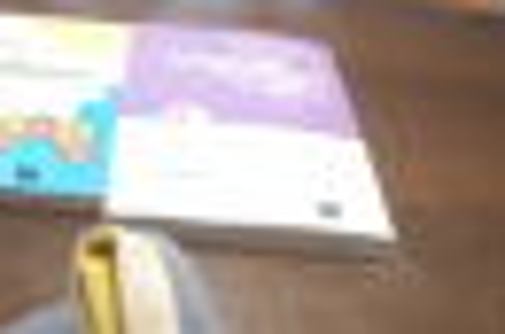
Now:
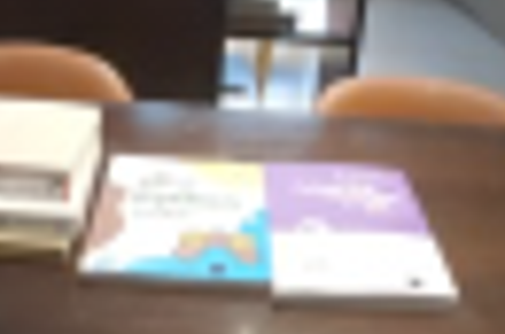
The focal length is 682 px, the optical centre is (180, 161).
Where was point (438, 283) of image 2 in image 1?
[365, 214]
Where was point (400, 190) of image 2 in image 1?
[320, 72]
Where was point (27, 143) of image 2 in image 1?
out of view
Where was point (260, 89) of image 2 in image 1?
out of view
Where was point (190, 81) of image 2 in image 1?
out of view
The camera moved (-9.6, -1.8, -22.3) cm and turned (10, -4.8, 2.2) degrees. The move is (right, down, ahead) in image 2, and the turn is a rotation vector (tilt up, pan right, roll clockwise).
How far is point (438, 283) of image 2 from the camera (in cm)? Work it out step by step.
Same point in image 1: (365, 214)
Lens distortion: too large to triangulate
Estimated depth ≈ 64.1 cm
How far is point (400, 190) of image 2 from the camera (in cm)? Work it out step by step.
Same point in image 1: (320, 72)
Lens distortion: too large to triangulate
Estimated depth ≈ 80.2 cm
